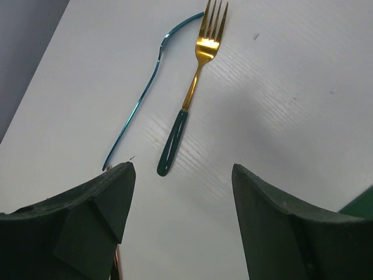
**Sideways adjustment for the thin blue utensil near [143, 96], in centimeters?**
It's 4.9 cm left.

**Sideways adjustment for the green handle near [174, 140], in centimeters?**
It's 1.3 cm left.

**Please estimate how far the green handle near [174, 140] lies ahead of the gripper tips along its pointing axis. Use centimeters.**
I'd say 8.2 cm.

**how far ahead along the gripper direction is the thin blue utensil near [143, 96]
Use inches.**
4.8 in.

